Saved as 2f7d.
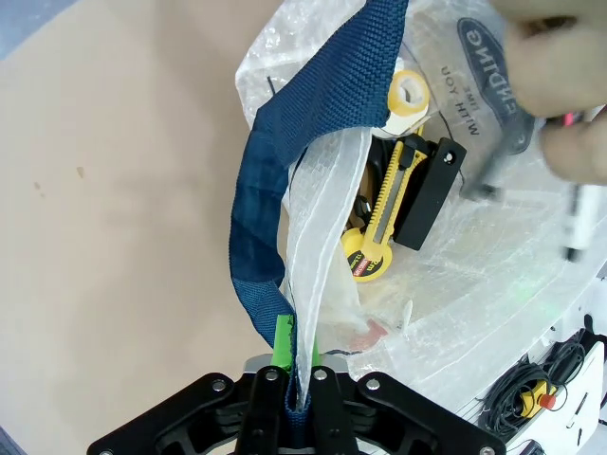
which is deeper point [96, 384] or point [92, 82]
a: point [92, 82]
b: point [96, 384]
b
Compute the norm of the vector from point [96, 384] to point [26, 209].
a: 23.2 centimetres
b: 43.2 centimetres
a
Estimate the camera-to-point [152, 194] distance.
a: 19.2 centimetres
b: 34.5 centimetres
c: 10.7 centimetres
b
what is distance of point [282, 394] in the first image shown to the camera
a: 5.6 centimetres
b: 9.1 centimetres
b
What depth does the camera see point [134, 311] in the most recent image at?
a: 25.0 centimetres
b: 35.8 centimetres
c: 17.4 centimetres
b
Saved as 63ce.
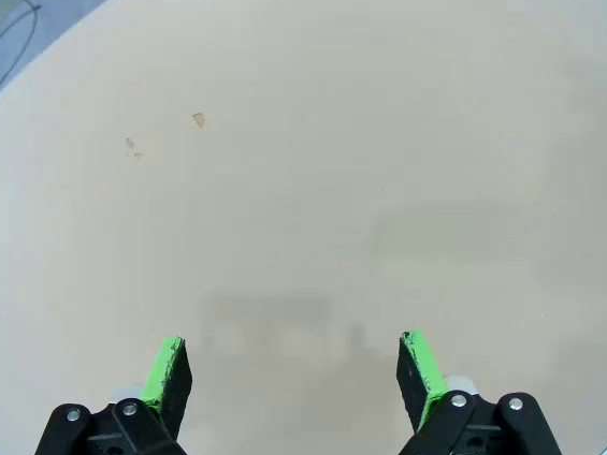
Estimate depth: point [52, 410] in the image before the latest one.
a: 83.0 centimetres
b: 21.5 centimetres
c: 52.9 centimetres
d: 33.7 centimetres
d
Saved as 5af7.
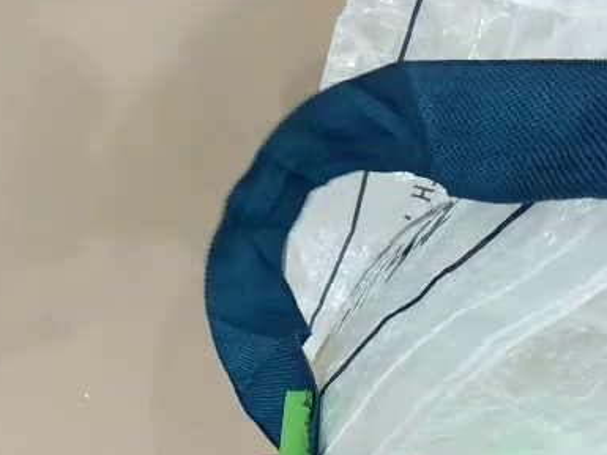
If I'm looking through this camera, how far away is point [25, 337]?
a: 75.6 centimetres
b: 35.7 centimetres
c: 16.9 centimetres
b
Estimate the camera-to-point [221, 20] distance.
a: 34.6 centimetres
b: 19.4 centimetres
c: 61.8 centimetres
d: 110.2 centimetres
a
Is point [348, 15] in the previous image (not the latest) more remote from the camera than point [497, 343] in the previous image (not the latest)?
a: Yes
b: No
a
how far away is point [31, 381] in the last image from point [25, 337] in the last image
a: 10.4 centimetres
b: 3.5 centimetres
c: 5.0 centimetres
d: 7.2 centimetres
b
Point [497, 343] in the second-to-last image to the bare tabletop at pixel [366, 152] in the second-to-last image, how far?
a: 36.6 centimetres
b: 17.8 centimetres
b
